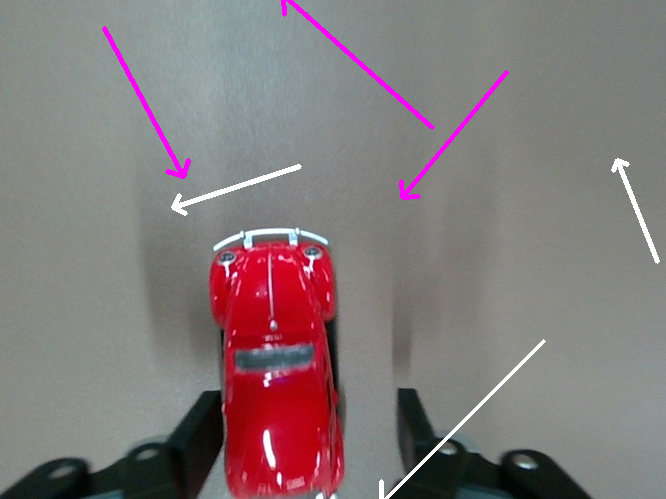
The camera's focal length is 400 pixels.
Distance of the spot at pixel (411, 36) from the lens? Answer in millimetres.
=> Around 162 millimeters.
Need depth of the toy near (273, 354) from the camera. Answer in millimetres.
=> Around 132 millimeters.
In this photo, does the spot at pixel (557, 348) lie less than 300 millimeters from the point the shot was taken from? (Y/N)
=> Y.
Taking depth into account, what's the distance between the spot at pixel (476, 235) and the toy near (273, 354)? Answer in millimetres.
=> Around 97 millimeters.
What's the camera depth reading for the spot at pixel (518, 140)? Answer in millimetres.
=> Around 169 millimeters.
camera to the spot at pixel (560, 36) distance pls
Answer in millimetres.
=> Around 168 millimeters.
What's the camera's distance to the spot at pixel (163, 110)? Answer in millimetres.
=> Around 154 millimeters.
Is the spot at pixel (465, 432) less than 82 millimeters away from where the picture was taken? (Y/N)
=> N.
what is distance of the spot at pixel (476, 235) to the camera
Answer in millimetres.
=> Around 170 millimeters.
